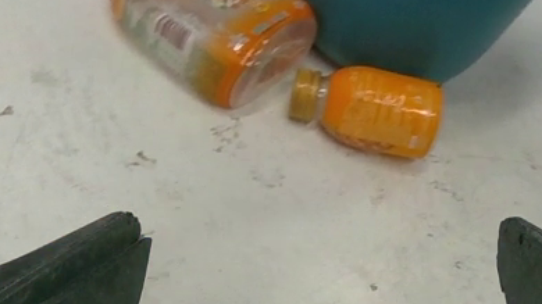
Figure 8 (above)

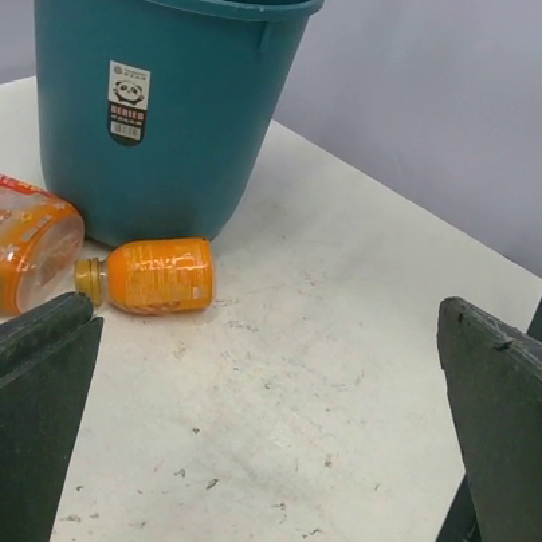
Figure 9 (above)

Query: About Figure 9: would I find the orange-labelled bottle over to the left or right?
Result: left
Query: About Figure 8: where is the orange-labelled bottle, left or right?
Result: right
